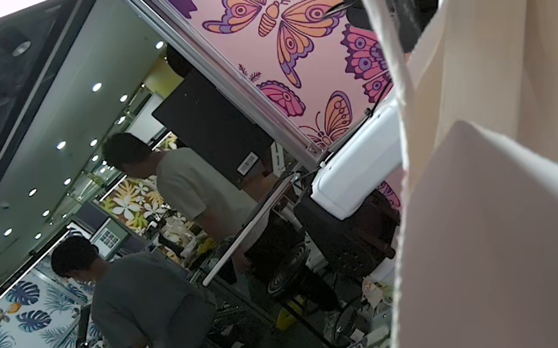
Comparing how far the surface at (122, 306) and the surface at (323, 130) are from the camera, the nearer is the surface at (323, 130).
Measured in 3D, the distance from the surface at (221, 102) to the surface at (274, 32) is 26.5 centimetres.
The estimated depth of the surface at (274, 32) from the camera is 78.7 centimetres.
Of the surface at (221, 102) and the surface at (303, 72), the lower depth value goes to the surface at (303, 72).
